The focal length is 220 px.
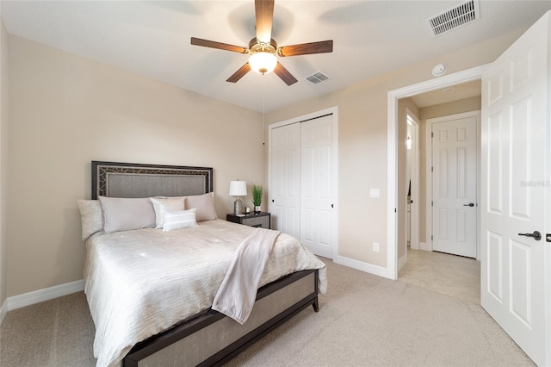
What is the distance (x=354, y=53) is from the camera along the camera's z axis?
2.53 metres

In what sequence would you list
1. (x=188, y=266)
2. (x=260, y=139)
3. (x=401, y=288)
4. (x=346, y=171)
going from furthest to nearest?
1. (x=260, y=139)
2. (x=346, y=171)
3. (x=401, y=288)
4. (x=188, y=266)

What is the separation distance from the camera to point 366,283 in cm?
281

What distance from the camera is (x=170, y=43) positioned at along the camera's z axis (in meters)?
2.34

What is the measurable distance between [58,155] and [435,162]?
5747 millimetres

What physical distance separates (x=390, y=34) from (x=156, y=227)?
3.28 metres

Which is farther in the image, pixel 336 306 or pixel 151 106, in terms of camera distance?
pixel 151 106

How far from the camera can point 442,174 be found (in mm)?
4129

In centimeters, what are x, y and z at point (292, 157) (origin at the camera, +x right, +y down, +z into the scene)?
(32, -51, 425)

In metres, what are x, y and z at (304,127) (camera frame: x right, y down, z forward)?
(0.53, -1.02, 4.06)

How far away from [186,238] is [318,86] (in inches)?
111

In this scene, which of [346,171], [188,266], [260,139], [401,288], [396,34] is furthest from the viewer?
[260,139]

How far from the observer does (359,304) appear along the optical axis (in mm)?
2307

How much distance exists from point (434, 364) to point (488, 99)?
2.36 metres

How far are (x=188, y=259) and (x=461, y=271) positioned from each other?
379cm

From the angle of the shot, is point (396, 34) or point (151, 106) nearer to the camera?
point (396, 34)

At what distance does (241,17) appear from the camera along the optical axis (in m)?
1.96

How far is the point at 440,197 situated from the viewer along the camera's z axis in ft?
13.6

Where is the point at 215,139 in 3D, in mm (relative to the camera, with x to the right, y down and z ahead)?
(-1058, -769, 3902)

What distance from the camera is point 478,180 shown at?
374 cm

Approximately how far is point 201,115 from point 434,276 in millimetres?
4253

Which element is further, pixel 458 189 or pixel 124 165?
pixel 458 189

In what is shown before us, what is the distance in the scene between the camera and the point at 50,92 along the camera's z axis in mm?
2422
